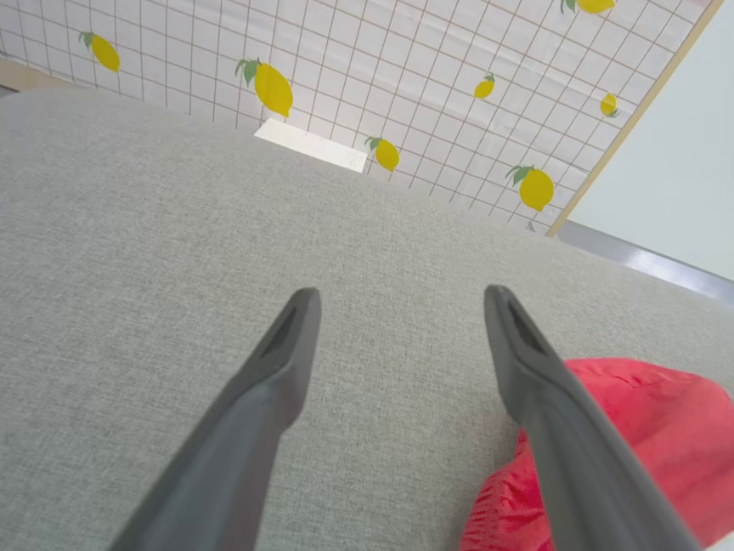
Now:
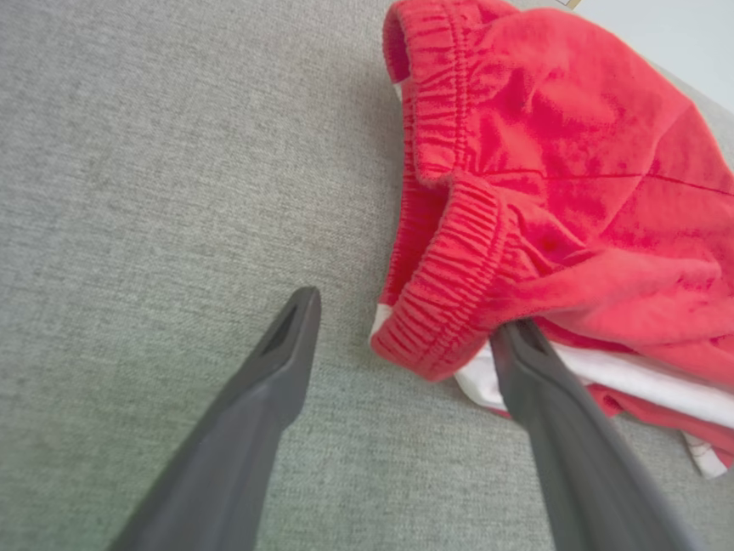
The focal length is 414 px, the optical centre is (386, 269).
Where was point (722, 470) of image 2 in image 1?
out of view
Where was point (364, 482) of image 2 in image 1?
out of view
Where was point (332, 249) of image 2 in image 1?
[387, 514]
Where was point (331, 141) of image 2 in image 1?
[382, 417]
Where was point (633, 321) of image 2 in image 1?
out of view
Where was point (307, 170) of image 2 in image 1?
[366, 445]
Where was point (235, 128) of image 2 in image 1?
[315, 417]
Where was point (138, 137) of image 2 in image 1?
hidden
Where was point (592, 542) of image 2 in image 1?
on the gripper
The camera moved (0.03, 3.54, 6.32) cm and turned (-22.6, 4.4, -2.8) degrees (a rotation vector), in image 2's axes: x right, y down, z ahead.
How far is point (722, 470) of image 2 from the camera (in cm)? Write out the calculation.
Match in image 1: out of view, so can't triangulate
Depth: about 17.3 cm
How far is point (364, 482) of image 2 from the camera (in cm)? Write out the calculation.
Match in image 1: out of view, so can't triangulate
Depth: about 11.7 cm
